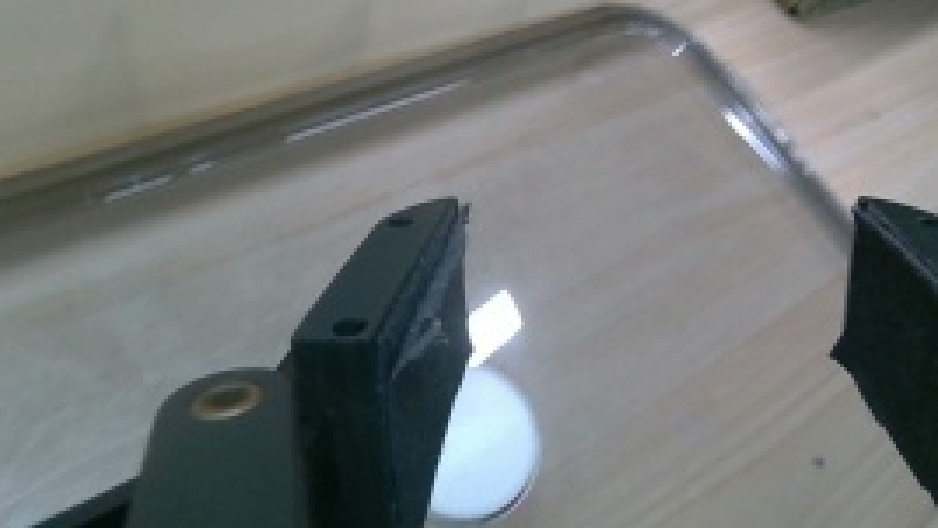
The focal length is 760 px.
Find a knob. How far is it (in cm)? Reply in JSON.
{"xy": [481, 445], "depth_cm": 17.3}
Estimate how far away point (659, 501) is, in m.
0.185
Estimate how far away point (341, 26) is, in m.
0.195
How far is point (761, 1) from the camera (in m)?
0.310
